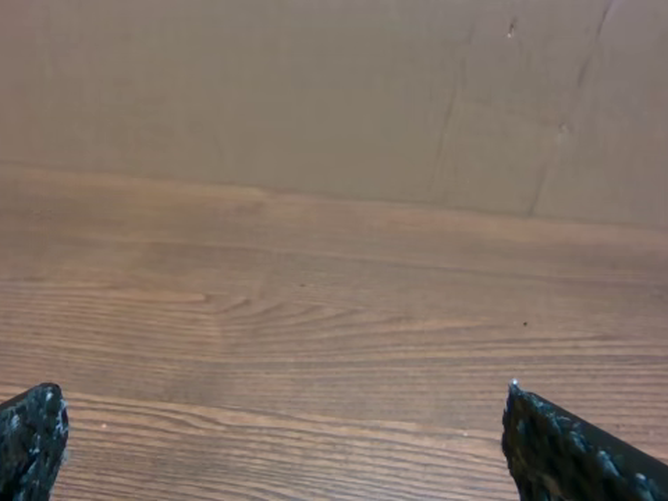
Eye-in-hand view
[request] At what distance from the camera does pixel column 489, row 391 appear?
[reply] Around 34cm.
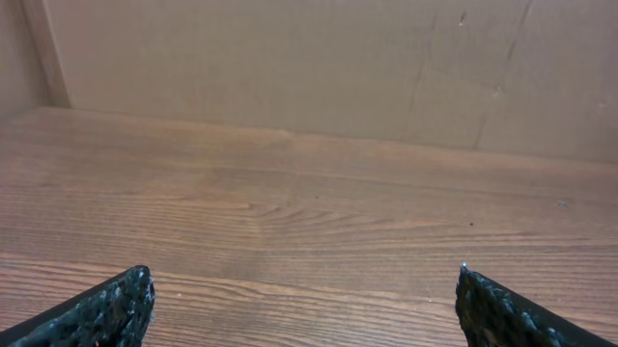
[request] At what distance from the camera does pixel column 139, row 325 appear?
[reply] Around 9cm.
